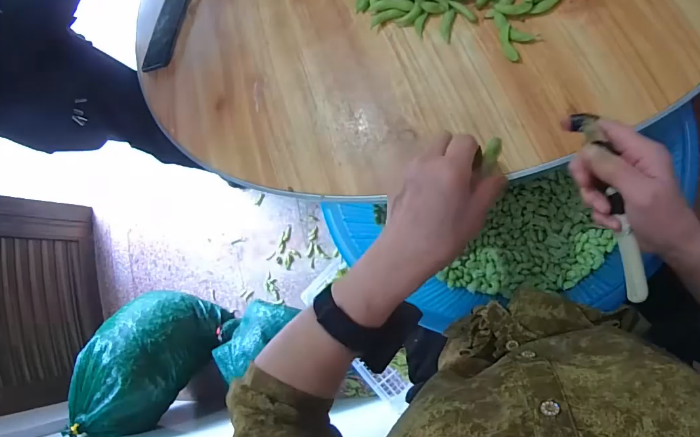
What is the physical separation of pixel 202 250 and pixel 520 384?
153.3cm

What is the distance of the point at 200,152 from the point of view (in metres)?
0.52

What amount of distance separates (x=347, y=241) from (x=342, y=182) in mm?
69

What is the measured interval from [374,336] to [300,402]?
88 mm

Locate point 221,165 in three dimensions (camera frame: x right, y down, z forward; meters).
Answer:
(-0.170, -0.067, 0.504)

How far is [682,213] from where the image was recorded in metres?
0.22

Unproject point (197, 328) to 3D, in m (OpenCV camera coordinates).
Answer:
(-0.584, 0.395, 1.389)

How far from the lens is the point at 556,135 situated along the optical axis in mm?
327

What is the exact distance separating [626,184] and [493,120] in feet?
0.50

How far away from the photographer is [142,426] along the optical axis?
1.03m

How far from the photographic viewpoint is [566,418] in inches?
7.72

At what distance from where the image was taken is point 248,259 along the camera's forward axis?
1460 millimetres

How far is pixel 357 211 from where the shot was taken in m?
0.46

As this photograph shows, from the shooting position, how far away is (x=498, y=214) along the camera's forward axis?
0.48 m

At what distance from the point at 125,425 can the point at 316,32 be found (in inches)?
48.10

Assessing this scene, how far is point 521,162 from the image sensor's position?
344 millimetres

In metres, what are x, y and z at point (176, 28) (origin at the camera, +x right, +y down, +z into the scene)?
(-0.310, -0.308, 0.581)
